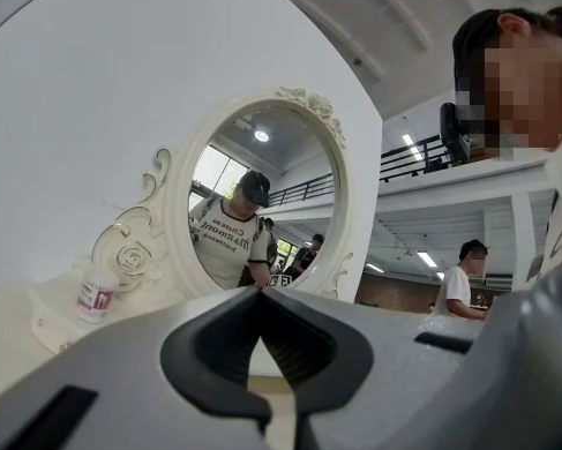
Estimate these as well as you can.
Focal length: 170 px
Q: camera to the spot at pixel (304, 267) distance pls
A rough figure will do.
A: 50 cm
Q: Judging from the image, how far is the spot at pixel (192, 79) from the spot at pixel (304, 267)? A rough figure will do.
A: 59 cm
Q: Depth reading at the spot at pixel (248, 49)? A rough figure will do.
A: 38 cm
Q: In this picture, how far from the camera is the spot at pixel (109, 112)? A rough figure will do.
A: 20 cm
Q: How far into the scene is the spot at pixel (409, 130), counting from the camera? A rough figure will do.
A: 364 cm
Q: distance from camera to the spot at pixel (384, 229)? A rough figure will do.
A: 341 cm
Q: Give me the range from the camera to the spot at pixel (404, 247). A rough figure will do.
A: 391 cm
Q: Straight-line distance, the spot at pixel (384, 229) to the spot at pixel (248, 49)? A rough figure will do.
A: 383 cm
